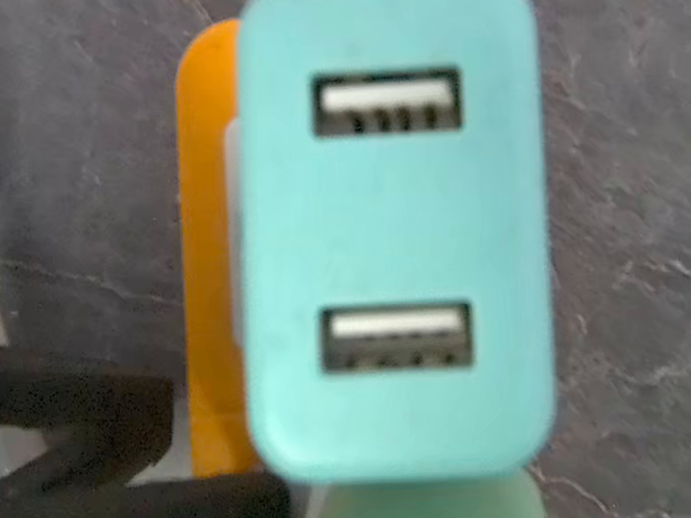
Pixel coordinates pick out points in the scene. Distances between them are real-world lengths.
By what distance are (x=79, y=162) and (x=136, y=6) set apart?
3.2 centimetres

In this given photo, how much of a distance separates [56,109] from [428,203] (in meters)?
0.110

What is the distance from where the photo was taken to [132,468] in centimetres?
12.4

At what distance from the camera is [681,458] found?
123 mm

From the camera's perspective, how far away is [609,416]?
0.125 m

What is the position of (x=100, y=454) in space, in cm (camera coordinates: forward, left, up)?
(12.1, 4.0, -3.0)

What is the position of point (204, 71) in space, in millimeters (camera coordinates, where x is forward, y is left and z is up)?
(103, 21, 27)

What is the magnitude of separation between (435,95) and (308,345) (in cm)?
2.2

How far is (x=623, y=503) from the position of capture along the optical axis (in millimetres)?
126

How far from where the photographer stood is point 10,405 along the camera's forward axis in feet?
0.355

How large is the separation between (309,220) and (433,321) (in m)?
0.013

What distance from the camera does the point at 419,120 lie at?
0.055 m

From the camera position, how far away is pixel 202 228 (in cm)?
10.5

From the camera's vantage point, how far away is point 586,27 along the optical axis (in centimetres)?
12.3

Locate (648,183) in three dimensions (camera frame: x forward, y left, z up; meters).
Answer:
(0.122, -0.060, 0.014)

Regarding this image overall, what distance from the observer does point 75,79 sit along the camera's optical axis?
0.139m
